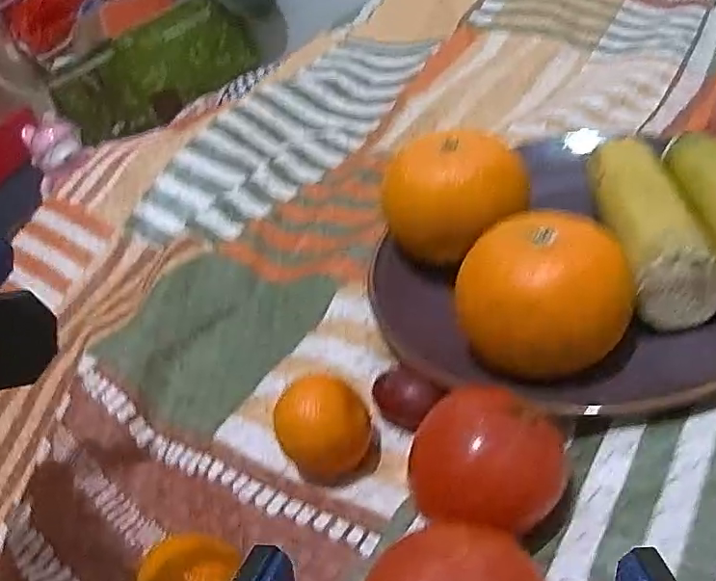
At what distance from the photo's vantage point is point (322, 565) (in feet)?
0.550

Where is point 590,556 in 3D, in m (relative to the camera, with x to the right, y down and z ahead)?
(0.063, 0.072, 0.143)

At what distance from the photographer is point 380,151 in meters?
0.384

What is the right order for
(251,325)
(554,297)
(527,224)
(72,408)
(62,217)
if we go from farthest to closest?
(62,217), (251,325), (72,408), (527,224), (554,297)

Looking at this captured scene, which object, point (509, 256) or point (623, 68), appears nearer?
point (509, 256)

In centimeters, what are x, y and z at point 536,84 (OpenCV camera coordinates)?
(12.3, -15.6, 40.7)

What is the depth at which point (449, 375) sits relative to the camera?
0.208m

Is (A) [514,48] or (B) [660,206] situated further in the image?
(A) [514,48]

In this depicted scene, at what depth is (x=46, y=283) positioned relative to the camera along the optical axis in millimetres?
390

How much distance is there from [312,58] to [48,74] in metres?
1.354

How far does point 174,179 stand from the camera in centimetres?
41.6

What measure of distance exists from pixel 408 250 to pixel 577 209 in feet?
0.278

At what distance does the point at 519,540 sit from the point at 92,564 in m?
0.155

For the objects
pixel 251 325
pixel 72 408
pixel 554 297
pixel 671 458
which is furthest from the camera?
pixel 251 325

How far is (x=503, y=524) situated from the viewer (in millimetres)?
143

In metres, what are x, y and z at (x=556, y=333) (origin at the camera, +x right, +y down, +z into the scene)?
(0.062, 0.013, 0.181)

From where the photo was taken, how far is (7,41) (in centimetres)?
143.8

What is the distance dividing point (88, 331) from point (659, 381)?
0.927 ft

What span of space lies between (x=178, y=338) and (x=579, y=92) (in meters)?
0.297

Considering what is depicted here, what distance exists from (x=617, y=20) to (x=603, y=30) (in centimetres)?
2.3

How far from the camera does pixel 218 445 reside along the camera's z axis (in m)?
0.220

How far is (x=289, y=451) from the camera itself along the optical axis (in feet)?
0.622

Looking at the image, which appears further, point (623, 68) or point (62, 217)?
point (62, 217)
